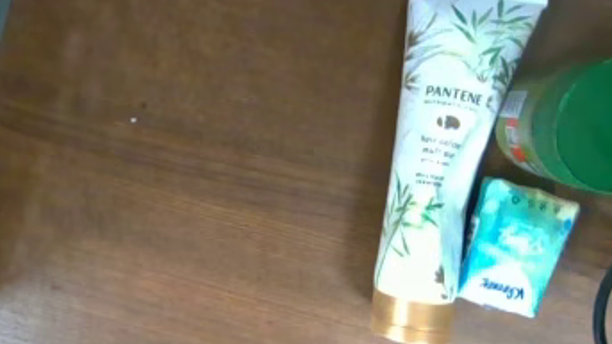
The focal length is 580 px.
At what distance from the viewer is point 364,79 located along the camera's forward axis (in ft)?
1.195

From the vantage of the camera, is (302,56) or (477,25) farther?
(302,56)

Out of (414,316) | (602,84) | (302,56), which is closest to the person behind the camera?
(602,84)

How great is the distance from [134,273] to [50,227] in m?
0.063

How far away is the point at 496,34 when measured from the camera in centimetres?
33.5

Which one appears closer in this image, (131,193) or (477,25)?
(477,25)

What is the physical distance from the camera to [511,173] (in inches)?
14.70

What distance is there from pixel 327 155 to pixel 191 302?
0.430 ft

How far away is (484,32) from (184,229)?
0.215 meters

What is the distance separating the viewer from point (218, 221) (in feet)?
1.219

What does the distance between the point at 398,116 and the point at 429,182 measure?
4.5 centimetres

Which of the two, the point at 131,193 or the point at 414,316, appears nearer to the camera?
the point at 414,316

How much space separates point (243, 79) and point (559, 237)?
0.210 meters

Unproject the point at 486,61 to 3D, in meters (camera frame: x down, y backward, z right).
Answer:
(-0.061, -0.333, 0.099)

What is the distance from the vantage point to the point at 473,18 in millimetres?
338

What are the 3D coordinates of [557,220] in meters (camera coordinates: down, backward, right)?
(0.028, -0.348, 0.145)

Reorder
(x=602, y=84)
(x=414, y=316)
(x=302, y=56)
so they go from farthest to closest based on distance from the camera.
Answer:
(x=302, y=56), (x=414, y=316), (x=602, y=84)

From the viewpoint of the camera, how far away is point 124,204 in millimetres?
368

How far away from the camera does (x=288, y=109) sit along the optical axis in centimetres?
36.5

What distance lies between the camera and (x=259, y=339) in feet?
1.252

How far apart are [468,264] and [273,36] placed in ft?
0.595

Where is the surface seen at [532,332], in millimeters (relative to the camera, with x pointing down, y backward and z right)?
(105, -388, 148)

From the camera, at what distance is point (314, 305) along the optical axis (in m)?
0.380
